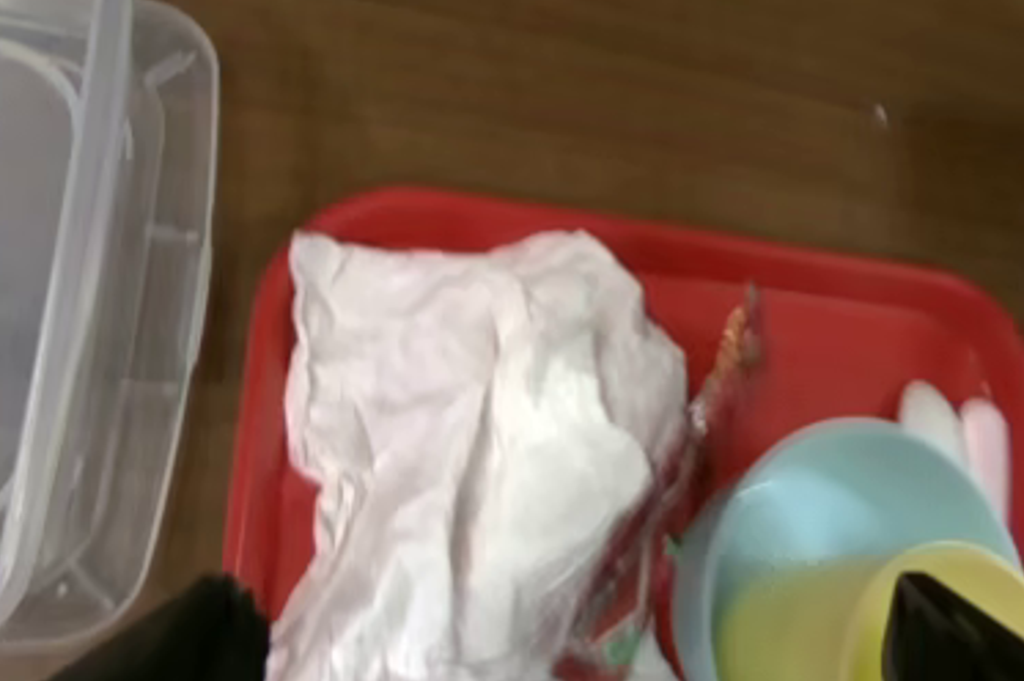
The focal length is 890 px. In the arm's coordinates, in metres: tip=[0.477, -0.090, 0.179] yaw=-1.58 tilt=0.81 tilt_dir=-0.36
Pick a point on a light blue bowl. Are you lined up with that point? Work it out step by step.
Light blue bowl: at (852, 492)
Spot straight below the gripper: (370, 590)
Error right in the image ≈ 0.161 m
Error up in the image ≈ 0.031 m
Image right, in the arm's axes = (cos(yaw), sin(yaw)) = (cos(-1.58), sin(-1.58)) = (-0.009, -1.000)
Image up, in the arm's axes = (-sin(yaw), cos(yaw)) = (1.000, -0.009)
Move = error right × image right + error up × image up = 0.161 × (-0.009, -1.000) + 0.031 × (1.000, -0.009) = (0.030, -0.161) m
New position = tip + move = (0.477, -0.090) + (0.030, -0.161) = (0.507, -0.251) m
Length of the move = √(0.030² + (-0.161)²) = 0.164 m
Lined up (within 0.02 m)? 0.164 ≥ 0.02, so no
